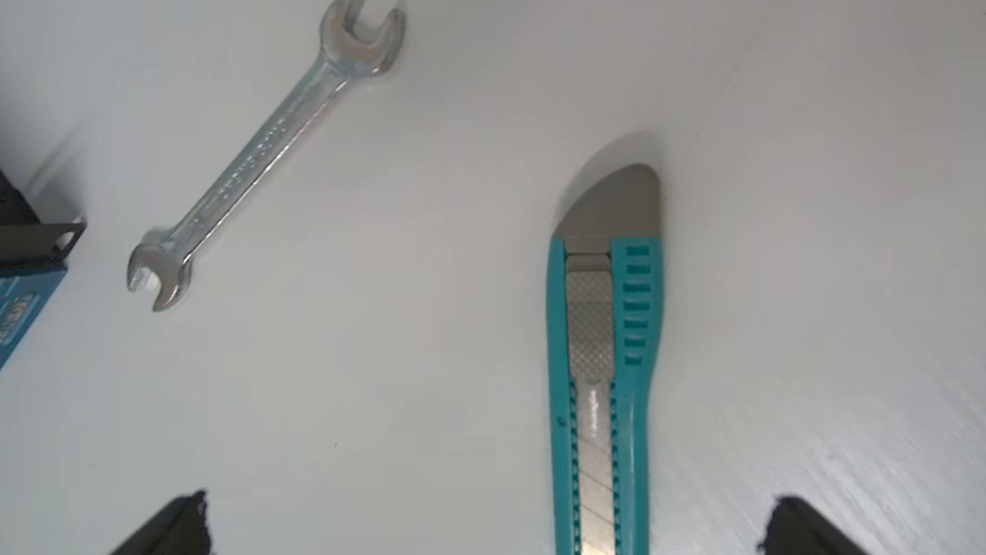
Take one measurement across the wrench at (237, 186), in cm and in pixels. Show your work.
Actual span ≈ 12.8 cm
Opposite edges: (159, 285), (367, 26)
Apparent span = √((367 - 159)² + (285 - 26)²) = 332 px
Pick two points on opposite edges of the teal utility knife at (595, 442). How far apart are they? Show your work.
Actual span ≈ 2.8 cm
Opposite edges: (552, 442), (646, 442)
Apparent span = 646 - 552 = 94 px
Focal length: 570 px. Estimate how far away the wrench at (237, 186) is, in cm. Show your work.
Distance = focal length × actual span / apparent span = 570 × 12.8 / 332 = 22.0 cm
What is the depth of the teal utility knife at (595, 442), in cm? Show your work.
Distance = focal length × actual span / apparent span = 570 × 2.8 / 94 = 17.0 cm
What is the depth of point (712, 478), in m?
0.175
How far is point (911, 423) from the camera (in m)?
0.159
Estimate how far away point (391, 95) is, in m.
0.206
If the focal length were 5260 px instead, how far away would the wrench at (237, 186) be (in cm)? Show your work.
Distance = focal length × actual span / apparent span = 5260 × 12.8 / 332 = 202.8 cm
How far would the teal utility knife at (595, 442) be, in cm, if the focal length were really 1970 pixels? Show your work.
Distance = focal length × actual span / apparent span = 1970 × 2.8 / 94 = 58.7 cm
